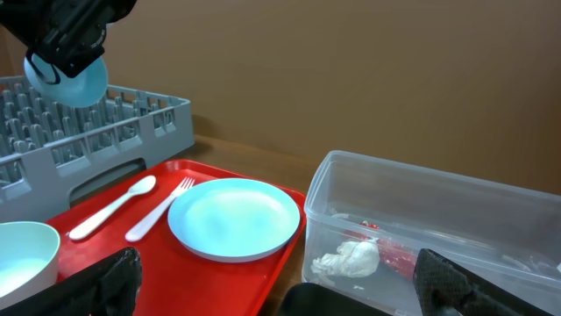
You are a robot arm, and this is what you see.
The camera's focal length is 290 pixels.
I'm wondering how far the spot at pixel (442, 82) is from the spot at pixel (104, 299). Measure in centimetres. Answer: 56.8 cm.
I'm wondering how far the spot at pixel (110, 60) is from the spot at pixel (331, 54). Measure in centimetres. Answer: 58.5 cm.
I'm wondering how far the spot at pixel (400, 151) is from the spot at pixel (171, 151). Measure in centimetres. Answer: 46.8 cm.
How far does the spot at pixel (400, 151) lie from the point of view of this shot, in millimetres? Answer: 569 mm.
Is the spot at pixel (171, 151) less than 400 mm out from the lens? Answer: No.
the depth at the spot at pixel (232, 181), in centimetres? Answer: 48.4 cm.
